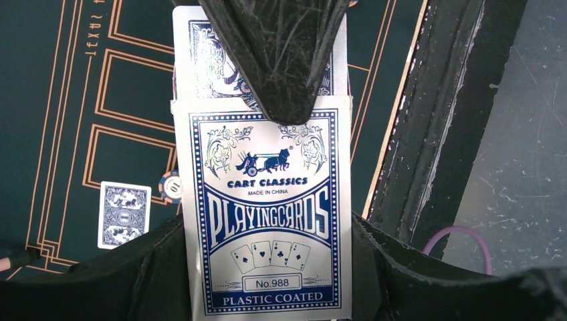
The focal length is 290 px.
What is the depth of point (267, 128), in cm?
10.5
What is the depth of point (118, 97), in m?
0.345
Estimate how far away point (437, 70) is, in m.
0.350
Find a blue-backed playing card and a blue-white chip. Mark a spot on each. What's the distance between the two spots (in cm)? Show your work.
Blue-backed playing card: at (124, 197), depth ~ 35.9 cm
Blue-white chip: at (170, 182), depth ~ 34.2 cm
Gap across the image ~ 6.8 cm
Depth gap = 35.9 - 34.2 = 1.7 cm
Distance = sqrt(gap across the image**2 + depth gap**2) = sqrt(6.8**2 + 1.7**2) = 7.0 cm
